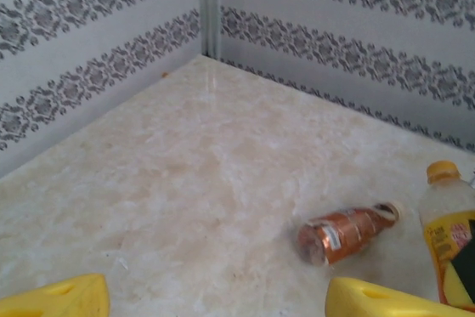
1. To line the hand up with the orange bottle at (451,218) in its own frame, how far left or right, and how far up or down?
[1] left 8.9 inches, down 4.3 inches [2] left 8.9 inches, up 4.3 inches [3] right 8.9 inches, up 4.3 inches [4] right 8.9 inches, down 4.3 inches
4
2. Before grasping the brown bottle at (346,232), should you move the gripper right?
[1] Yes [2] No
1
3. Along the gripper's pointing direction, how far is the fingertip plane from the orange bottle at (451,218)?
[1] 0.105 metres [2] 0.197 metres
2
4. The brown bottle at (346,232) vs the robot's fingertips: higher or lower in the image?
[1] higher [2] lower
1
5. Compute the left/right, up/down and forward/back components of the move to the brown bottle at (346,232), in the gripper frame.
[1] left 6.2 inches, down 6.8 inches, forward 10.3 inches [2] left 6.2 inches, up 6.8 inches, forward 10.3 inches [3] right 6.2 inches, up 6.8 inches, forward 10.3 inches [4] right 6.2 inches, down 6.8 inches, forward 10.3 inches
4
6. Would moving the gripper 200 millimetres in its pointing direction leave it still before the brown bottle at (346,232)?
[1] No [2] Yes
2
